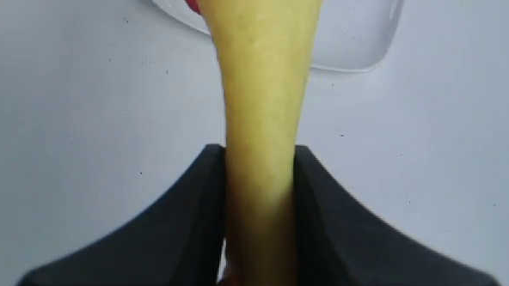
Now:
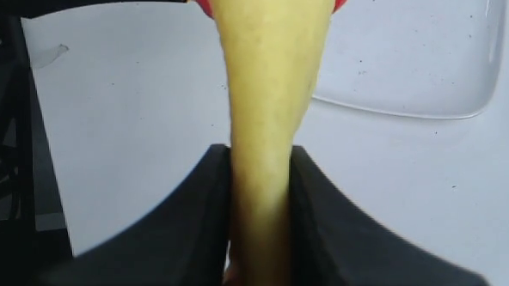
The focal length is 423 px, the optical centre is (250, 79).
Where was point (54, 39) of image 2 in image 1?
out of view
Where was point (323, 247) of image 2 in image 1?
on the gripper
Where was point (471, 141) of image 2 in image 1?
[363, 93]
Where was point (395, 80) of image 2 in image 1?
hidden
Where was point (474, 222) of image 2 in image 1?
[356, 167]
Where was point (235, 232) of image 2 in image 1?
on the gripper
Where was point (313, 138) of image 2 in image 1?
[216, 82]
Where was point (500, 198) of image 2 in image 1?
[382, 147]
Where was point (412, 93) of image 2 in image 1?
[316, 43]
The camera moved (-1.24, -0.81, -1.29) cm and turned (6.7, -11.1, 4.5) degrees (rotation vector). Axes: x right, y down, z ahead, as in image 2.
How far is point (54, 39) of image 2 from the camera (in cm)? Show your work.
Same point in image 1: out of view, so can't triangulate
Estimated depth ≈ 46.3 cm
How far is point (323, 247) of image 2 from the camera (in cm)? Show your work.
Same point in image 1: it moves with the camera, so can't triangulate
Estimated depth ≈ 6.6 cm
